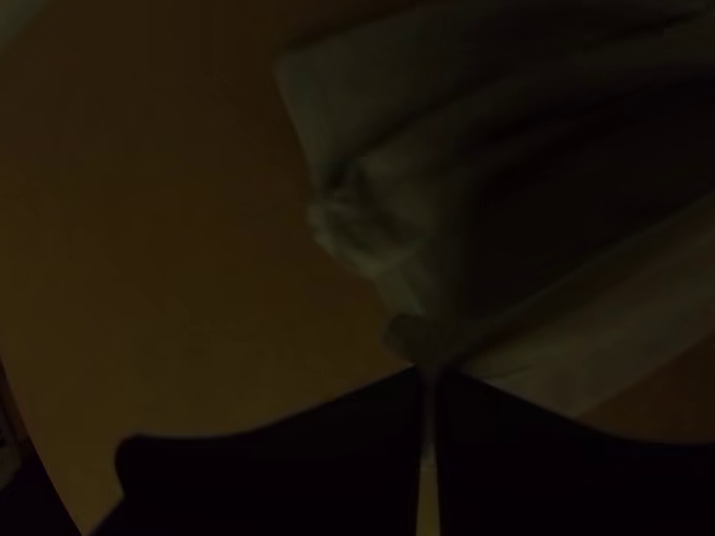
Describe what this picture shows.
In a very dim view, a rumpled greyish cloth lies on a brownish-orange surface, with the dark gripper jaws at the bottom edge.
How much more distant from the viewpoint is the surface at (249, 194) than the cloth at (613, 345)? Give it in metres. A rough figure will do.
0.06 meters
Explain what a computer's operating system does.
It manages the computer's hardware and lets other programs run on it.
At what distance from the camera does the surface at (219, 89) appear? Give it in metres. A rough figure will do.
0.22 meters
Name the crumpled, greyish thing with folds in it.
A piece of cloth
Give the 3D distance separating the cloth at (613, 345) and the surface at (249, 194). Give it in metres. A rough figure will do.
0.18 meters
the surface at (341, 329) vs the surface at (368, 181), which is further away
the surface at (341, 329)
